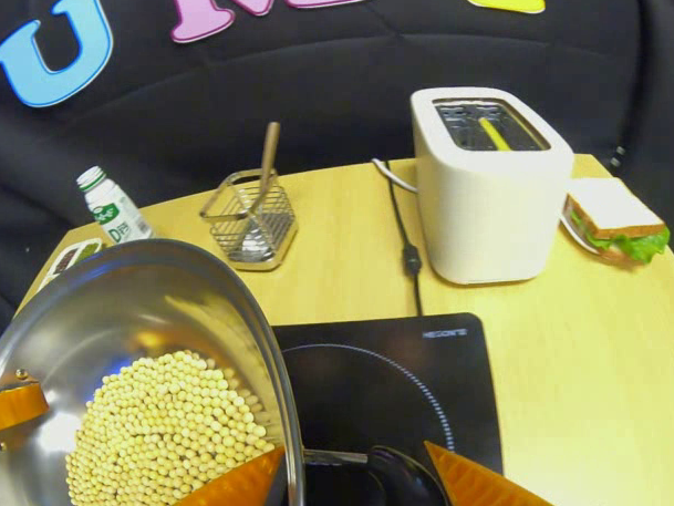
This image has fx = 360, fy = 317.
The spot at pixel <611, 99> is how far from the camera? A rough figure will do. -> 57 centimeters
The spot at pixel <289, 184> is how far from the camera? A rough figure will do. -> 61 centimeters
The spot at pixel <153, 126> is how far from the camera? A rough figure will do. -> 66 centimeters
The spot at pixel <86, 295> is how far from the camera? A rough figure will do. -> 22 centimeters
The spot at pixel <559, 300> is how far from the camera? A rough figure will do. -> 31 centimeters
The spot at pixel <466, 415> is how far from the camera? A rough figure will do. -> 21 centimeters
